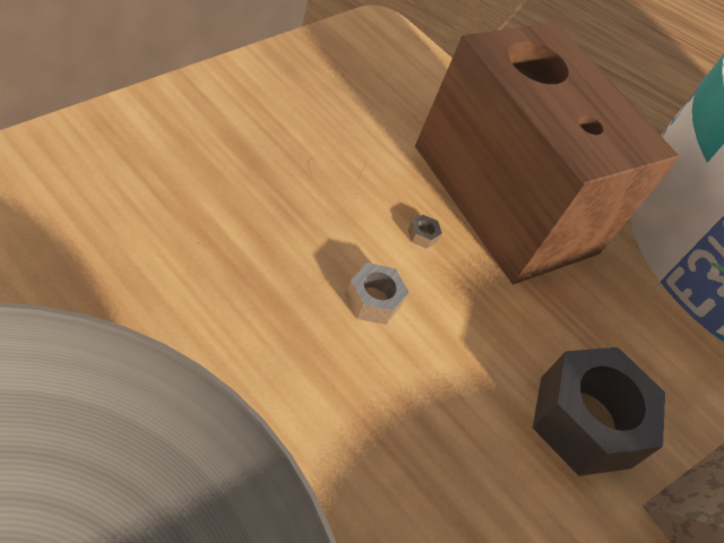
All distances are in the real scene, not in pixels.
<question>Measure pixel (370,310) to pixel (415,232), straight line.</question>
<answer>4 cm</answer>
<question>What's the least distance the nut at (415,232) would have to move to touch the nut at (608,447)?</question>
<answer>6 cm</answer>
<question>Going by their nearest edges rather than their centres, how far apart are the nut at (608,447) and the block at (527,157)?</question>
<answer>4 cm</answer>
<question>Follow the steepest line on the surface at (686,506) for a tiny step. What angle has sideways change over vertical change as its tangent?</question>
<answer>35°</answer>
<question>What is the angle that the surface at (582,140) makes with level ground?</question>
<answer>0°</answer>
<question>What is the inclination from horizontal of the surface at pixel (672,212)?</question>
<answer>89°</answer>
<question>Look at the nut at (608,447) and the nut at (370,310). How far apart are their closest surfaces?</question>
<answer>5 cm</answer>
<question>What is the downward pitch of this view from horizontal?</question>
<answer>51°</answer>
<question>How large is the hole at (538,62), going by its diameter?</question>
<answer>2 cm</answer>
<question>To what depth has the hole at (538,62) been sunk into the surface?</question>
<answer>1 cm</answer>
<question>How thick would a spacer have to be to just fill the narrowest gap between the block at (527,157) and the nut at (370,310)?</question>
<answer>4 cm</answer>
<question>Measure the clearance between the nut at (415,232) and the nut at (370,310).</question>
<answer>2 cm</answer>
